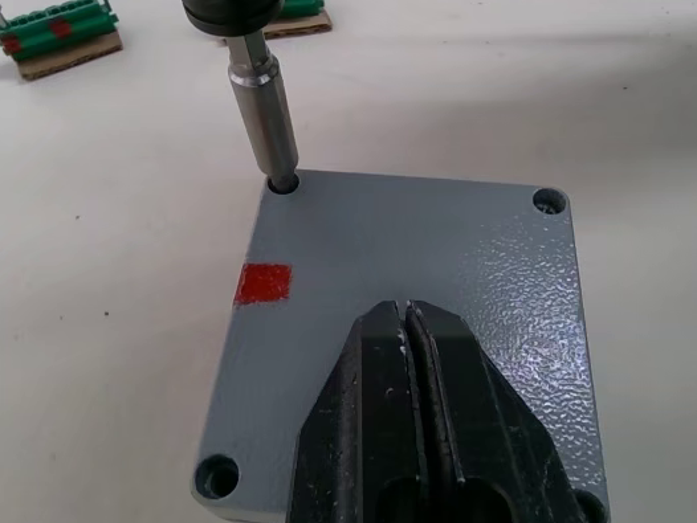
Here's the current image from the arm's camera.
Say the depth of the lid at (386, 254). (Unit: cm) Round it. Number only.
11
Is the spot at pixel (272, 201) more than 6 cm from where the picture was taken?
yep
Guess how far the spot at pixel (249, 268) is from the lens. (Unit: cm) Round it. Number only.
11
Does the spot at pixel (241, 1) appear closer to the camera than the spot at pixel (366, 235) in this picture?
yep
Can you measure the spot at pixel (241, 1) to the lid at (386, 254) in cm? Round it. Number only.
5
